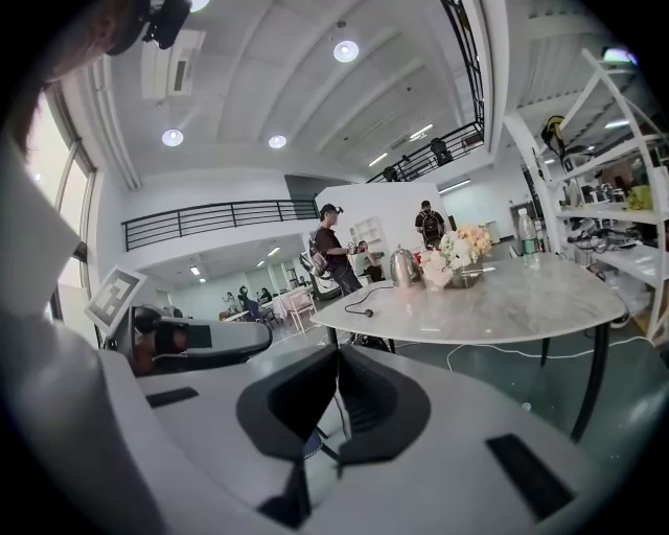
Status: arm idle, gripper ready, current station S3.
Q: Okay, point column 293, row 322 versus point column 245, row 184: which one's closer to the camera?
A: point column 293, row 322
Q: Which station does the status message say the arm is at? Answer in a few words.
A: Station S3
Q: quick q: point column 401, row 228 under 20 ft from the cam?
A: Yes.
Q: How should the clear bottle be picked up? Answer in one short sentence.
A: Grip it gently around the middle and keep it upright so it doesn't get crushed or tip over.
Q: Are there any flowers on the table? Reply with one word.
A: Yes
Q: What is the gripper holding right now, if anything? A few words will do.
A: Nothing, it's empty
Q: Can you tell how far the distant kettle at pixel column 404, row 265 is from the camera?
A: The depth is 2.2 ft.
